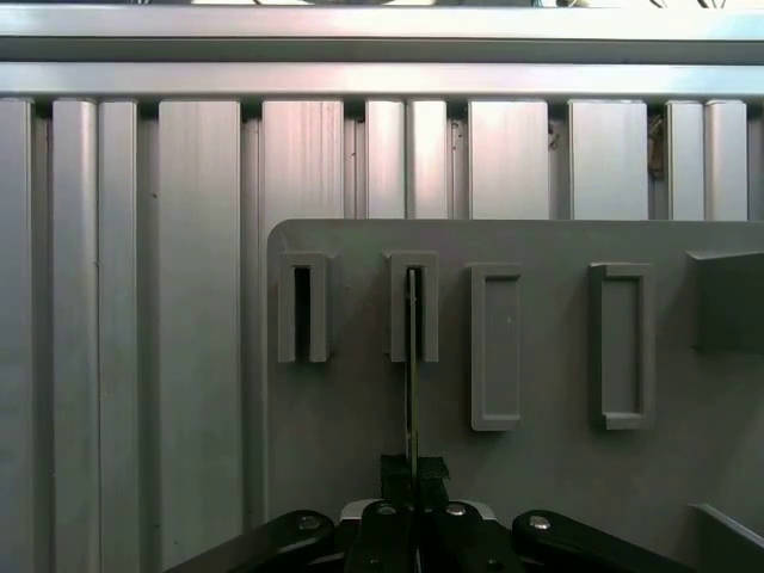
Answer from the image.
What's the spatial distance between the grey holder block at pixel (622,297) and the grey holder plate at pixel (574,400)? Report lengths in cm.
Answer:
About 4.2 centimetres.
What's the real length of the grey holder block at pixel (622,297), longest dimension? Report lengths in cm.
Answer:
About 5.8 centimetres.
